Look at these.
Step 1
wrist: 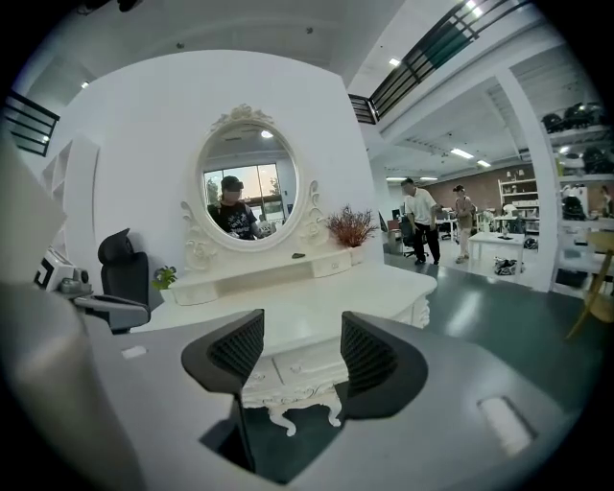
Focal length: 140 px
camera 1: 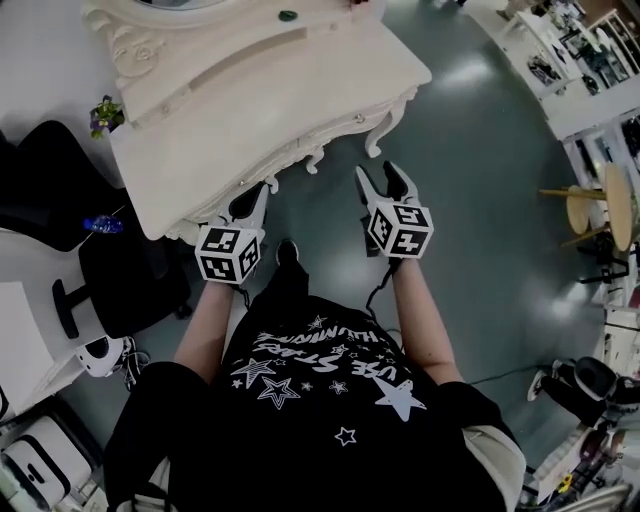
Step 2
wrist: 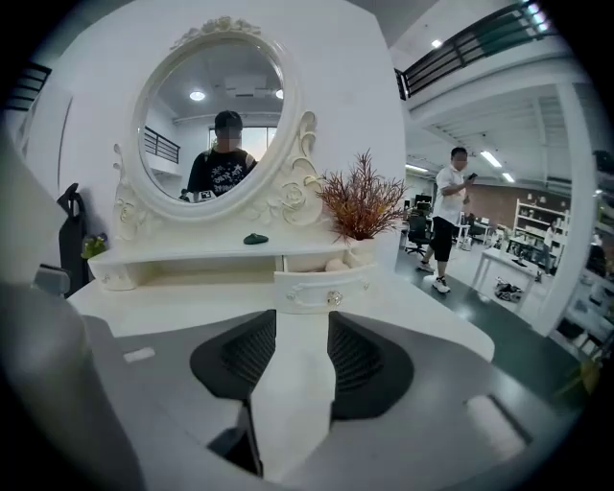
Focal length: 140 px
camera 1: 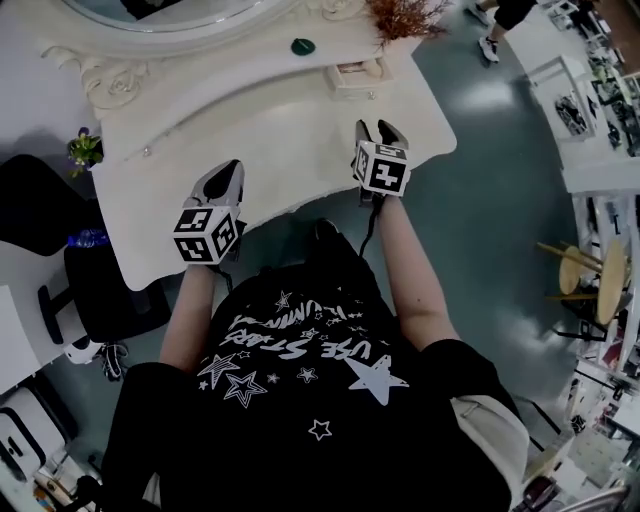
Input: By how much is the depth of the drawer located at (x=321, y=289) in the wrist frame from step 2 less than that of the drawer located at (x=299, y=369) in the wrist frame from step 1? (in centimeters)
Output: 4.9 centimetres.
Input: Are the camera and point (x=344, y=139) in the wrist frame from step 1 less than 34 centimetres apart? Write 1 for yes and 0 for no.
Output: 0
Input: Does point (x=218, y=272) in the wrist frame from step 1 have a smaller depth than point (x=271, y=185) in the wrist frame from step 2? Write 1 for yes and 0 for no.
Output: 0
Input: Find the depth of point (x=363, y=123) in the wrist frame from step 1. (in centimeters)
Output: Roughly 227.4 centimetres.
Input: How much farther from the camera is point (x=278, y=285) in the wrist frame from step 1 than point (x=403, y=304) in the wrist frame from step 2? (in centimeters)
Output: 31.7 centimetres.
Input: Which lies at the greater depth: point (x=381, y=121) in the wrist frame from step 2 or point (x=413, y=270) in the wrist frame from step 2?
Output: Point (x=413, y=270) in the wrist frame from step 2.
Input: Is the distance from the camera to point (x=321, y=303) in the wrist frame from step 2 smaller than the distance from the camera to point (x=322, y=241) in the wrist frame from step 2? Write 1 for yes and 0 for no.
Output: 1
